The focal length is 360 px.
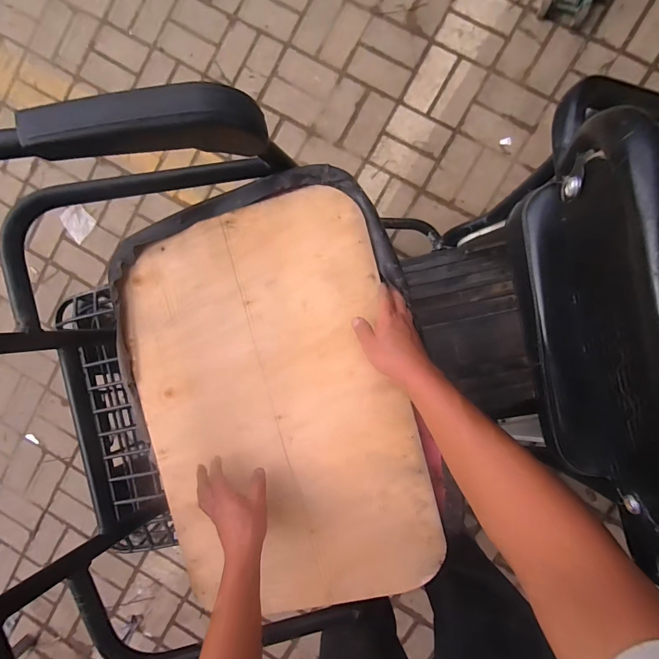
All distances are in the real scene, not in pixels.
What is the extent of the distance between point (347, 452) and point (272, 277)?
296 millimetres

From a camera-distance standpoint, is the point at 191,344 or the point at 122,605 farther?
the point at 122,605

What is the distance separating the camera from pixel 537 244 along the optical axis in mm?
594

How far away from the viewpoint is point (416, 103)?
118.0 centimetres

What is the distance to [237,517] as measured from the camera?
17.44 inches

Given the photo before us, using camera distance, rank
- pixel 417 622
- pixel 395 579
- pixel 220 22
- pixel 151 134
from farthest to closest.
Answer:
pixel 220 22 > pixel 417 622 > pixel 395 579 > pixel 151 134

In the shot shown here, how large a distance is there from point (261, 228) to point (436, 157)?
0.830 metres

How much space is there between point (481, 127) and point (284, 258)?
943 mm

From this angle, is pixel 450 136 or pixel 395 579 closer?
pixel 395 579

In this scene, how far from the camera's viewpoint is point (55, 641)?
3.784ft

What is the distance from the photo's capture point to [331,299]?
55.7 cm

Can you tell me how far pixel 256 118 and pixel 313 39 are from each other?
970 mm

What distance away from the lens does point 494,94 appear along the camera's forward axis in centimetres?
116.6

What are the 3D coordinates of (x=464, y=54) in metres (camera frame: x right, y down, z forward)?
(0.397, -0.805, 1.178)

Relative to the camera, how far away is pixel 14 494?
3.983ft

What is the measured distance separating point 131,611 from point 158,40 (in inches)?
76.33

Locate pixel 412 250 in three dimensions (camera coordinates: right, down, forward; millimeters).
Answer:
(255, -238, 1171)

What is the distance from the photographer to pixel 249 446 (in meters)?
0.545

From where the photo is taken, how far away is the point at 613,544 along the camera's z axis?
0.275 metres

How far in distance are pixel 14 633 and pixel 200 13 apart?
2228 mm

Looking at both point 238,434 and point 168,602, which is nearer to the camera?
point 238,434

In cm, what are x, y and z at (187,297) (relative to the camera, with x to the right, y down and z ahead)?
(-22.9, -4.9, 57.6)

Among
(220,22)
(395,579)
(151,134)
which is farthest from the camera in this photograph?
(220,22)
